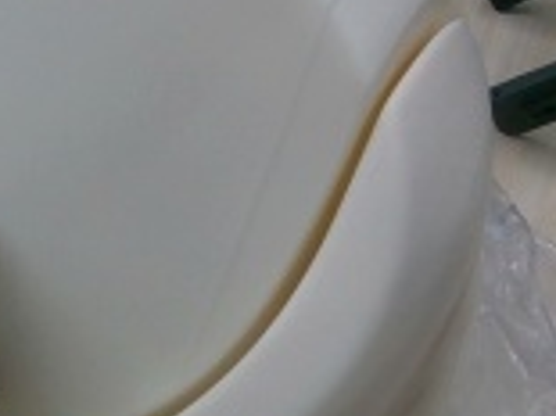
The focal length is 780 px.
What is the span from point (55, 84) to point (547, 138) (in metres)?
0.28

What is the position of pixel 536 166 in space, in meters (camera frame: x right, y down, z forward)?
(0.105, -0.017, 0.333)

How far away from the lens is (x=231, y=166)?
108 millimetres

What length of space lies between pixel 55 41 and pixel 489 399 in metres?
0.20

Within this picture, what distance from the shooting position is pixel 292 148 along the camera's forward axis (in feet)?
0.35

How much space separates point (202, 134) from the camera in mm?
108

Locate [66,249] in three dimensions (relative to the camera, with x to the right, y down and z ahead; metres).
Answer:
(-0.027, 0.005, 0.096)

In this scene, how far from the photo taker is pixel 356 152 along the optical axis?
0.11m

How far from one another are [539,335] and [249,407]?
0.21 metres

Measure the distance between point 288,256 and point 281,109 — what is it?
0.067 feet

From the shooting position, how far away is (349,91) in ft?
0.34

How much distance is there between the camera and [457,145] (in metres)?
0.11

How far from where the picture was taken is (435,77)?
110 millimetres

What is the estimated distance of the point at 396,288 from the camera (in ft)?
0.30

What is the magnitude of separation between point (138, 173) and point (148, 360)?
28mm

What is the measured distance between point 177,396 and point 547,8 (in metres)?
0.36

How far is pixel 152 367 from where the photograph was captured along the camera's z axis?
96 mm

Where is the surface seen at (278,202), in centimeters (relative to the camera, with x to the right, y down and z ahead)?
(0.0, -0.1, 10.8)
